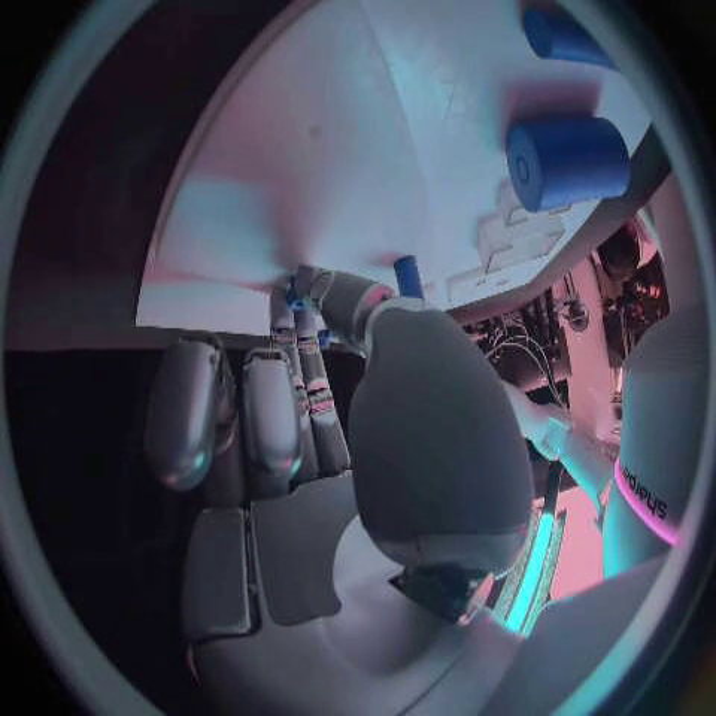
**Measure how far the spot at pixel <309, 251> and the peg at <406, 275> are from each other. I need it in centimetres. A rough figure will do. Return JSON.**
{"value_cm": 7}

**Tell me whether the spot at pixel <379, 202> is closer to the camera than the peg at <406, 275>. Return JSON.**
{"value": true}

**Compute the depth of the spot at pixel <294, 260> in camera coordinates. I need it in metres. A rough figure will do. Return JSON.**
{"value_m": 0.13}

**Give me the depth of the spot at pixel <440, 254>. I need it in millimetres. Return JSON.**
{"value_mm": 158}

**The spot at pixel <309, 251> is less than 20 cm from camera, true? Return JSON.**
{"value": true}

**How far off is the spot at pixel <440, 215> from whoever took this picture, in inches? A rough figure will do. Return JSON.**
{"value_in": 4}

